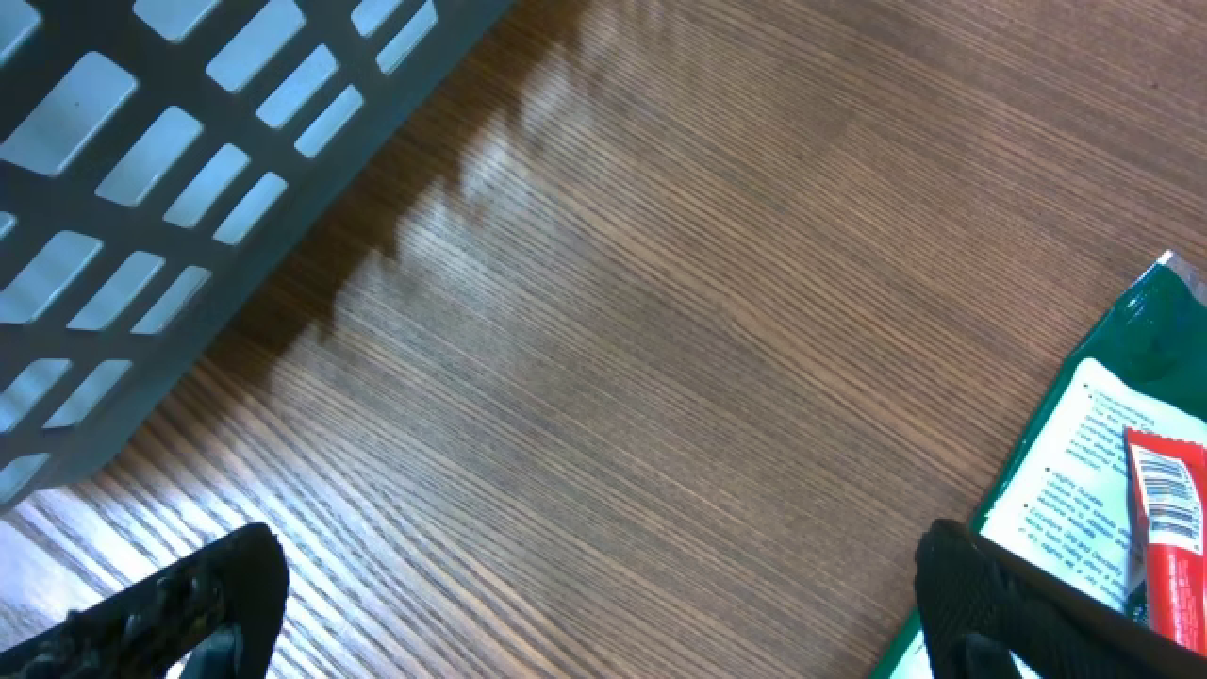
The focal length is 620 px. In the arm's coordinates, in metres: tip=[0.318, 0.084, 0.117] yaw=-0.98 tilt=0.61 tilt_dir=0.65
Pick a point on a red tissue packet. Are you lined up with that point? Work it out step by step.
Red tissue packet: pixel (1166, 461)
Spot straight below the gripper: (616, 488)
Error right in the picture ≈ 0.183 m
Error up in the picture ≈ 0.012 m
Picture right, in the arm's axes = (cos(yaw), sin(yaw)) = (cos(-0.98), sin(-0.98)) = (0.557, -0.830)
Picture up, in the arm's axes = (-sin(yaw), cos(yaw)) = (0.830, 0.557)
Move = error right × picture right + error up × picture up = 0.183 × (0.557, -0.830) + 0.012 × (0.830, 0.557) = (0.112, -0.145) m
Goal = tip + move = (0.318, 0.084) + (0.112, -0.145) = (0.430, -0.061) m
Length of the move = √(0.112² + (-0.145)²) = 0.183 m
Lined up (within 0.02 m)? 0.183 ≥ 0.02, so no
